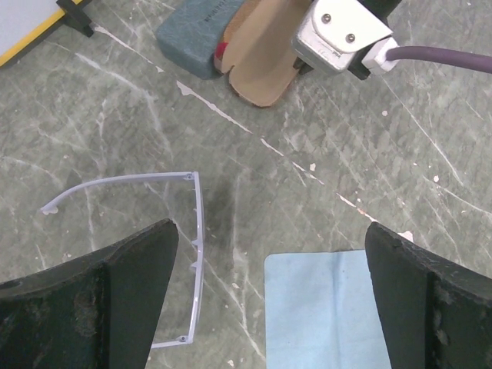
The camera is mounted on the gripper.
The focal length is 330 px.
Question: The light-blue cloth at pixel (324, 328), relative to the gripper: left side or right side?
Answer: right

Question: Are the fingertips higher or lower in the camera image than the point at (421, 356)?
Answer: higher

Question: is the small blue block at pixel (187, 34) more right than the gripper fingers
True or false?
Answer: false

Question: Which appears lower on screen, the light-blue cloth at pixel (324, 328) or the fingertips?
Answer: the light-blue cloth at pixel (324, 328)

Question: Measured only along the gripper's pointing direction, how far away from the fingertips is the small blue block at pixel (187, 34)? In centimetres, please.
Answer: 25.7 centimetres

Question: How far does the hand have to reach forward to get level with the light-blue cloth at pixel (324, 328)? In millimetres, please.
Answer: 14 millimetres

